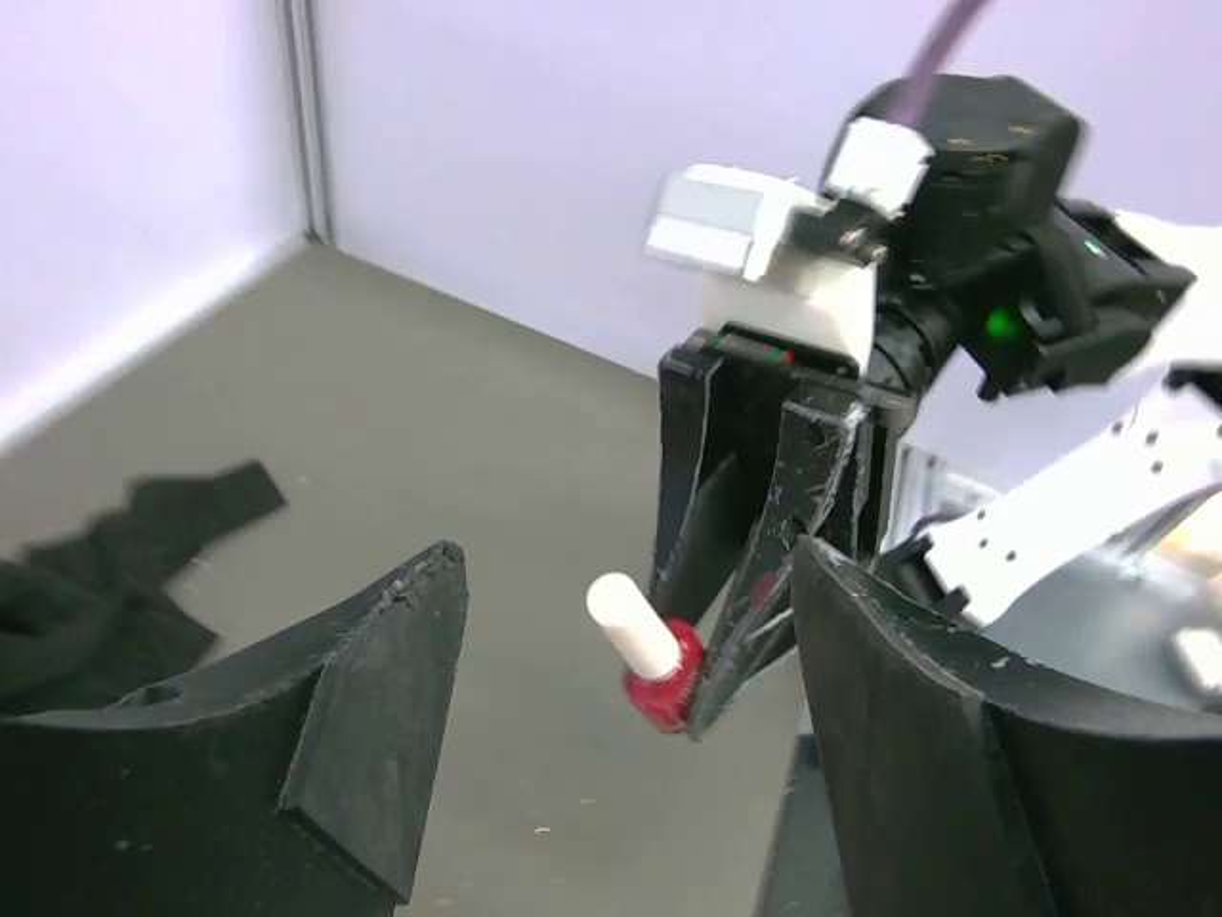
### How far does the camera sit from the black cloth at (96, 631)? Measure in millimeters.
479

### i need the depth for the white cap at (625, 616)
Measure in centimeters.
20.7

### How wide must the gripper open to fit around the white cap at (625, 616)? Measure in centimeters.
1.5

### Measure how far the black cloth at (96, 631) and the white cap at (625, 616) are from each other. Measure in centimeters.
44.2

